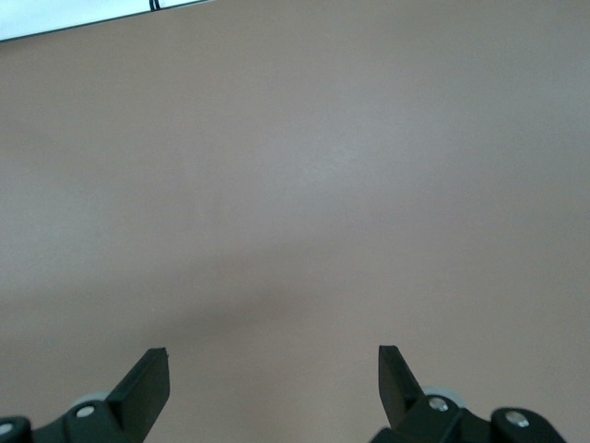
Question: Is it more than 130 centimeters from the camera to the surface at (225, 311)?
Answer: no

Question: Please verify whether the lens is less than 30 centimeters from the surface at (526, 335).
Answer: no

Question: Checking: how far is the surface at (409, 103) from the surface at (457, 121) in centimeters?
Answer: 9.0 centimeters

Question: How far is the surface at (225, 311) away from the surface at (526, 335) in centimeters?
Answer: 55.5 centimeters

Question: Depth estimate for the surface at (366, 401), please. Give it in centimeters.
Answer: 65.8 centimeters

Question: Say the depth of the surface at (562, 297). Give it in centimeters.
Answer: 64.6 centimeters

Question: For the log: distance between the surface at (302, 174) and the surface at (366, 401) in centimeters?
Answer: 43.4 centimeters

